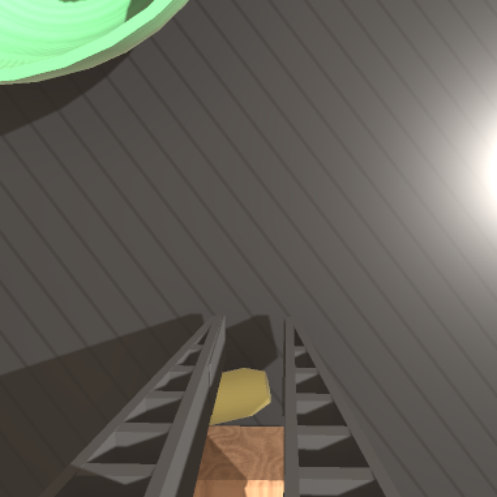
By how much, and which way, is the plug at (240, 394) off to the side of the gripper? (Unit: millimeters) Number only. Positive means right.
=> -4
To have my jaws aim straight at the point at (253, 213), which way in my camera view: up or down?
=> up
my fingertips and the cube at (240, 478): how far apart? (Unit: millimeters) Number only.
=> 41
